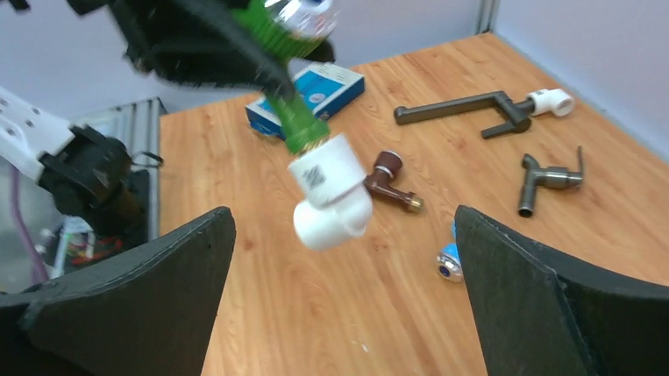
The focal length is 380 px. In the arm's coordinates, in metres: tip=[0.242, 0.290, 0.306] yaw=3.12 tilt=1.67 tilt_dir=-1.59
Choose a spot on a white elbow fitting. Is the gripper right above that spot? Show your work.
White elbow fitting: pixel (332, 214)
Where the gripper would land: below the picture
Error right in the picture ≈ -0.004 m
Error up in the picture ≈ 0.037 m
Picture right, in the arm's axes = (cos(yaw), sin(yaw)) = (cos(3.12), sin(3.12)) = (-1.000, 0.022)
Picture up, in the arm's axes = (-sin(yaw), cos(yaw)) = (-0.022, -1.000)
Move = error right · picture right + error up · picture up = -0.004 · (-1.000, 0.022) + 0.037 · (-0.022, -1.000) = (0.003, -0.037) m
Target = tip + move = (0.242, 0.290) + (0.003, -0.037) = (0.245, 0.253) m
Length of the move = √(0.003² + (-0.037)²) = 0.037 m
Lined up (within 0.02 m)? 0.037 ≥ 0.02, so no
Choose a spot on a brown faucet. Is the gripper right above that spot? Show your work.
Brown faucet: pixel (387, 166)
Where the gripper would land: below the picture
Error right in the picture ≈ 0.051 m
Error up in the picture ≈ 0.289 m
Picture right, in the arm's axes = (cos(yaw), sin(yaw)) = (cos(3.12), sin(3.12)) = (-1.000, 0.022)
Picture up, in the arm's axes = (-sin(yaw), cos(yaw)) = (-0.022, -1.000)
Move = error right · picture right + error up · picture up = 0.051 · (-1.000, 0.022) + 0.289 · (-0.022, -1.000) = (-0.057, -0.288) m
Target = tip + move = (0.242, 0.290) + (-0.057, -0.288) = (0.185, 0.002) m
Length of the move = √((-0.057)² + (-0.288)²) = 0.294 m
Lined up (within 0.02 m)? 0.294 ≥ 0.02, so no
